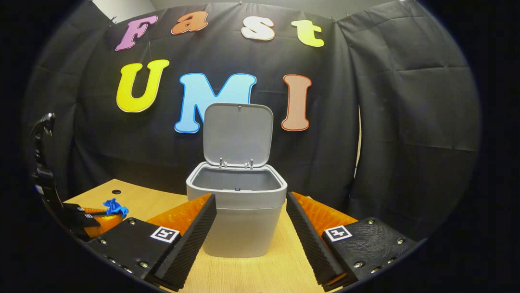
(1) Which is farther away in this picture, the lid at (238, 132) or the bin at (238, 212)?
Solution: The lid
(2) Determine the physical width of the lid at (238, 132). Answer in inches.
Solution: 7.7 in
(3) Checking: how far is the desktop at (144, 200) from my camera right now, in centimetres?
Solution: 50.5 cm
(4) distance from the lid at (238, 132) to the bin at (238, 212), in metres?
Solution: 0.243 m
